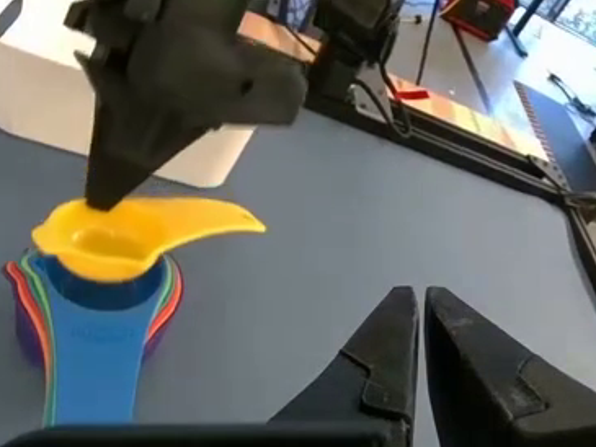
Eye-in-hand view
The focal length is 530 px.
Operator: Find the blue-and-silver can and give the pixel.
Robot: Not in frame
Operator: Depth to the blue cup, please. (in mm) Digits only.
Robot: 278
